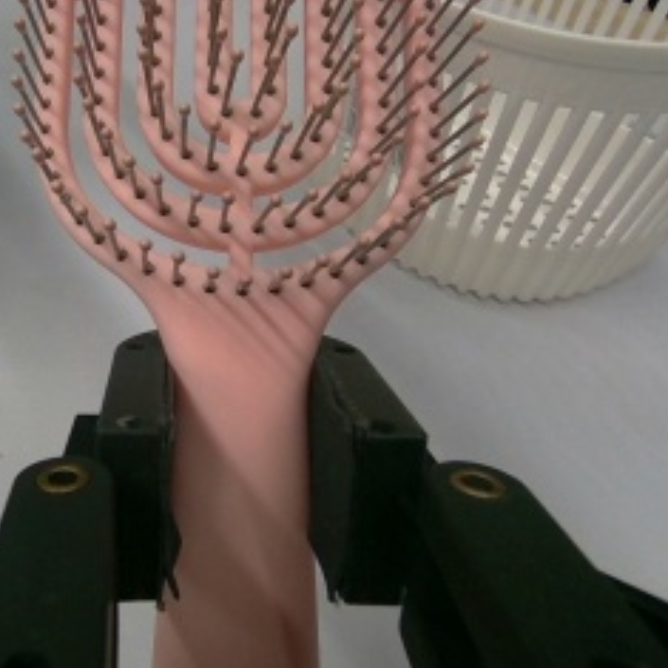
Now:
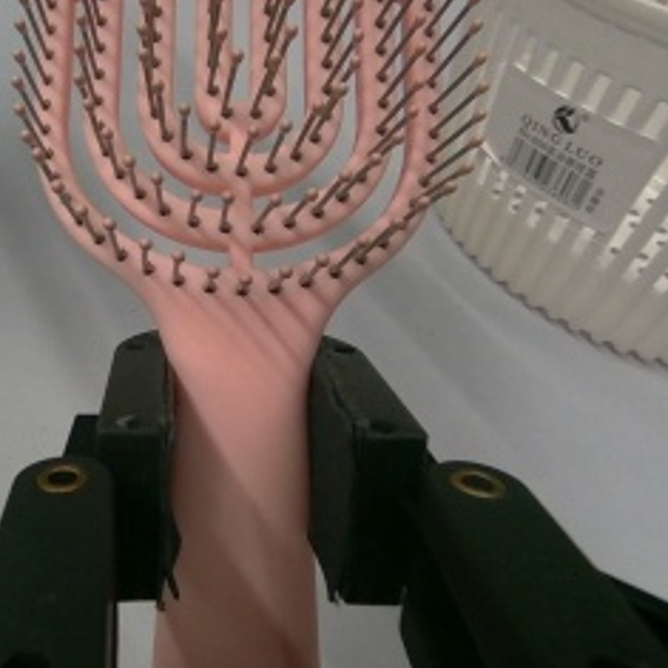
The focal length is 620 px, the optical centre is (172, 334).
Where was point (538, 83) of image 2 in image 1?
hidden
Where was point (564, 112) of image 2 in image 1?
hidden
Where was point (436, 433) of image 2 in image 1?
hidden
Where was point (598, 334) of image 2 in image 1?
[440, 276]
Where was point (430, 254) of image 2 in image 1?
hidden
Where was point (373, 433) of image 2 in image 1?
on the gripper
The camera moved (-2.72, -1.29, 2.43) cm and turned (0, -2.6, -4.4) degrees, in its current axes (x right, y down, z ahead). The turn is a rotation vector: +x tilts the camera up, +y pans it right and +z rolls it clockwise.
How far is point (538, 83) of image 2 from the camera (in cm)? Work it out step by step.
Match in image 1: hidden, so can't triangulate
Depth: about 17.0 cm
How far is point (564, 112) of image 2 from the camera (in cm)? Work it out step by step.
Match in image 1: hidden, so can't triangulate
Depth: about 16.6 cm
